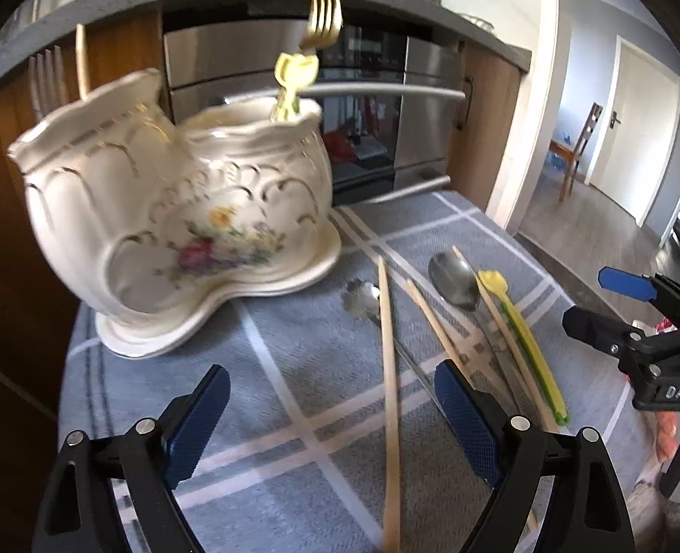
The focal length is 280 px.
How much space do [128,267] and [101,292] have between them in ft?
0.068

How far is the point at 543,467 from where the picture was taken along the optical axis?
4.9 cm

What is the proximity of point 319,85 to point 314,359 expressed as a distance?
0.326m

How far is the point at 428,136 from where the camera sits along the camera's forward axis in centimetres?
54.9

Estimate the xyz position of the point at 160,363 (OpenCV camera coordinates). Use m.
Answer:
(-0.114, 0.054, 0.146)

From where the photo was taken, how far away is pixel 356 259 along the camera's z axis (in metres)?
0.222

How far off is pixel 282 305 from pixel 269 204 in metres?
0.079

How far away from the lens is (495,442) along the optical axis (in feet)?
0.200

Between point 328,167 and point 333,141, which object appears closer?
point 328,167

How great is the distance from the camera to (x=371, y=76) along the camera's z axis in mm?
377

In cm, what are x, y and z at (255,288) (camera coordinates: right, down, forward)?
(-5.1, 0.7, 16.5)

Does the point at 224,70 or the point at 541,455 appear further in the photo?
the point at 224,70

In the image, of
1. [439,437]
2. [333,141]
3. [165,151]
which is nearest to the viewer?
[165,151]

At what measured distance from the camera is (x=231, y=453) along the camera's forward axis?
0.115 meters

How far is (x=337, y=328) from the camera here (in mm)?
176

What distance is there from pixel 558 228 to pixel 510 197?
2.516ft

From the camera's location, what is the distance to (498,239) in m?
0.254

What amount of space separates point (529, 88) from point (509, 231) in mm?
628

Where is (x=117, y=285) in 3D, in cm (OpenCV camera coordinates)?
(-9.9, 0.3, 9.7)

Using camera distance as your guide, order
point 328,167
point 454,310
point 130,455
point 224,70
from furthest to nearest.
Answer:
point 224,70, point 454,310, point 328,167, point 130,455

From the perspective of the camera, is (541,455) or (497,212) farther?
(497,212)

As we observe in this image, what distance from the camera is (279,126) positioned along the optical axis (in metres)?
0.109

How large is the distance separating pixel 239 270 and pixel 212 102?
0.253m
